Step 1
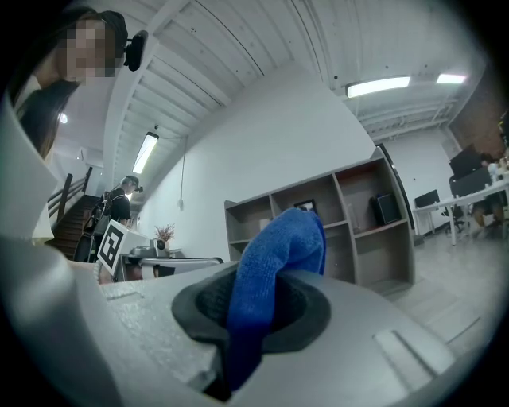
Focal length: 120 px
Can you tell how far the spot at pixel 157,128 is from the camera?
Around 59.6 inches.
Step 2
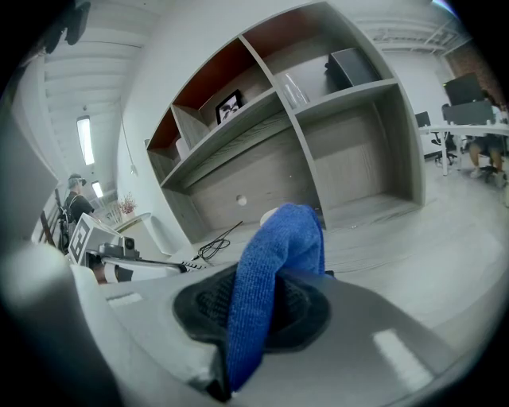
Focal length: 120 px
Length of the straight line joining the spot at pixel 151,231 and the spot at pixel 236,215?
About 72.8 inches apart.
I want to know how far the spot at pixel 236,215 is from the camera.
I'd estimate 21.6 inches.
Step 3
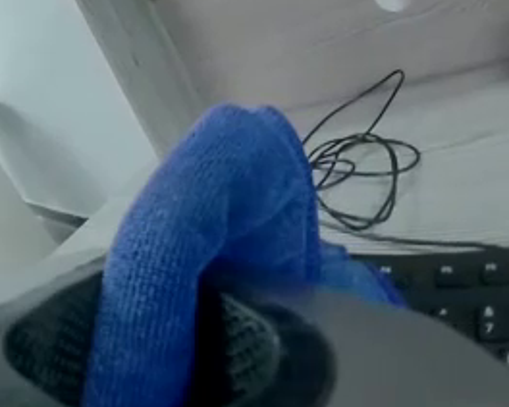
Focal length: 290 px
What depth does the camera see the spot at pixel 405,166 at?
Its depth is about 9.7 inches.
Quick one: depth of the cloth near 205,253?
Somewhere near 3.6 inches.
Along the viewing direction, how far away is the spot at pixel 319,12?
It's 12.5 inches away.
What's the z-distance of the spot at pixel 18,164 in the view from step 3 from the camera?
Looks like 46.6 inches.
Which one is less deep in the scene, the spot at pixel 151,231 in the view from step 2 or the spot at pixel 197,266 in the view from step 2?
The spot at pixel 197,266 in the view from step 2 is the nearer one.
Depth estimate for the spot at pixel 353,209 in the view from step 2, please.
Roughly 11.1 inches from the viewpoint.
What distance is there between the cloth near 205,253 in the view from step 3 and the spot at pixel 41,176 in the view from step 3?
Around 55.0 inches, point to point.
